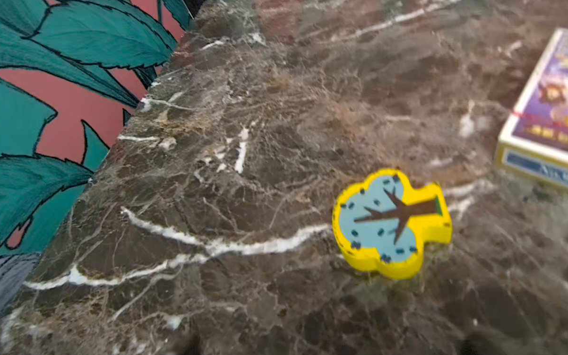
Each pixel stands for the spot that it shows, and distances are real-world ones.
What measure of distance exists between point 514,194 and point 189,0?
1.448 ft

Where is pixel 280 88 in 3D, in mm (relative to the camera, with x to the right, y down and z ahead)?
(-1, -68, 258)

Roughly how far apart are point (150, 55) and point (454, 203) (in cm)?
36.9

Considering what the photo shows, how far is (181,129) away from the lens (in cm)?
27.4

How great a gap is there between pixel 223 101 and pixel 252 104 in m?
0.031

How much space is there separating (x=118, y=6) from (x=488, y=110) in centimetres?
37.0

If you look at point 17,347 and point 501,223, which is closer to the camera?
point 501,223

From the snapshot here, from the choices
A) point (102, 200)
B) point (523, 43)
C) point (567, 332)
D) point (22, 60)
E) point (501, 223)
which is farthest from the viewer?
point (22, 60)

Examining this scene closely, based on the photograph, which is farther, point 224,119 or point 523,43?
point 224,119

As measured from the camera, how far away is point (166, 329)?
0.178 m

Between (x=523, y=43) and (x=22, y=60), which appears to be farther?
(x=22, y=60)

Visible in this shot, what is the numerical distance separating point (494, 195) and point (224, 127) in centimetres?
19.1

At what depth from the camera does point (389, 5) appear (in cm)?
26.8

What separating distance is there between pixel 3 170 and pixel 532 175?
14.03 inches

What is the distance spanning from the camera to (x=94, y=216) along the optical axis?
251mm

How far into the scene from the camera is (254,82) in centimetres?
27.5

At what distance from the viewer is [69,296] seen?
0.711ft

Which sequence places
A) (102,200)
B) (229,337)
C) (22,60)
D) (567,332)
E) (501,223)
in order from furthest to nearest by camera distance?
(22,60) → (102,200) → (229,337) → (501,223) → (567,332)

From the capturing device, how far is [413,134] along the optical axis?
0.185 metres

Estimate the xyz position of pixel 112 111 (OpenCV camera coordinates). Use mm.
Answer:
(-172, -64, 352)

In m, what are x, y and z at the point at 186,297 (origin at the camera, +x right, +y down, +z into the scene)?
(-0.051, 0.061, 0.184)

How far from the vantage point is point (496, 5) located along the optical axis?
21.9cm

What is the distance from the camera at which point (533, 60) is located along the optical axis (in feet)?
0.586
